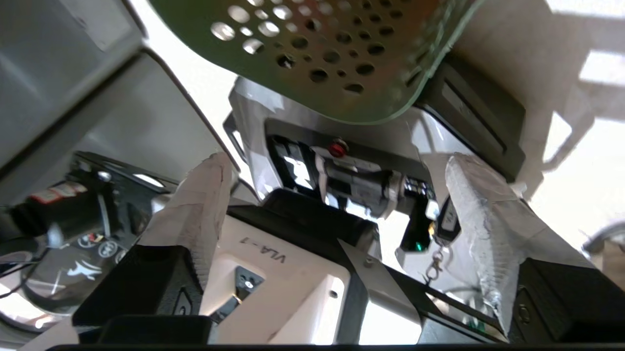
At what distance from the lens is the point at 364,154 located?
0.441m

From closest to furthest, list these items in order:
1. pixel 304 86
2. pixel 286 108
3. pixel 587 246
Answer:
1. pixel 304 86
2. pixel 286 108
3. pixel 587 246

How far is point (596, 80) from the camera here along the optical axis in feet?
1.444

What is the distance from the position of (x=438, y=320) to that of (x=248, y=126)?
0.406 metres

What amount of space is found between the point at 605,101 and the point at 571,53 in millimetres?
90

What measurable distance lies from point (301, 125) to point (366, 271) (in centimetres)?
23.5

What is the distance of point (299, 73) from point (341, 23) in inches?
3.17

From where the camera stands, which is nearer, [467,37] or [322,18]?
[322,18]

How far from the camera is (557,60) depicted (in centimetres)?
45.1

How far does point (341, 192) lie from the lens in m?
0.631

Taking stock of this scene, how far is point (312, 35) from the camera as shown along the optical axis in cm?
33.0

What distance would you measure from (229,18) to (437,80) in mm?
231

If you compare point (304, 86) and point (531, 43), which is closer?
point (304, 86)

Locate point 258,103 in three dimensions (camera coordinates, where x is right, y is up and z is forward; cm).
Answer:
(-8.2, 10.9, 47.3)

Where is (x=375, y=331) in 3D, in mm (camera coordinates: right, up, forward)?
(61, -151, 305)

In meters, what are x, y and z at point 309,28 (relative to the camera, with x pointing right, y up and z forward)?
(-0.004, 0.159, 0.337)

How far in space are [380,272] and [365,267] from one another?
0.015 metres

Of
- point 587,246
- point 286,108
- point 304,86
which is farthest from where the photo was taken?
point 587,246

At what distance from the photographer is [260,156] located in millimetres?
622

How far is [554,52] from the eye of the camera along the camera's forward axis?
446mm

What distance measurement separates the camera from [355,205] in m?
0.641

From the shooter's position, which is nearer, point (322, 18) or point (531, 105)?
point (322, 18)

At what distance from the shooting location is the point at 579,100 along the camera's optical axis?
470 millimetres
